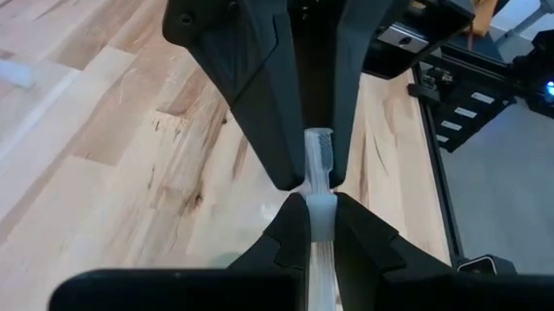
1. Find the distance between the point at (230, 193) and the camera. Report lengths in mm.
316 millimetres.
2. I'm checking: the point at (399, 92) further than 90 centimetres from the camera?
No.
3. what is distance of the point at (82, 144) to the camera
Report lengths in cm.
30.4 centimetres.
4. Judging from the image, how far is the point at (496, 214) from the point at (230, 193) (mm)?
1624 millimetres.
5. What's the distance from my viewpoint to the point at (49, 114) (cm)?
31.4 centimetres.
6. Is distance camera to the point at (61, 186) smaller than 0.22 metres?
No.
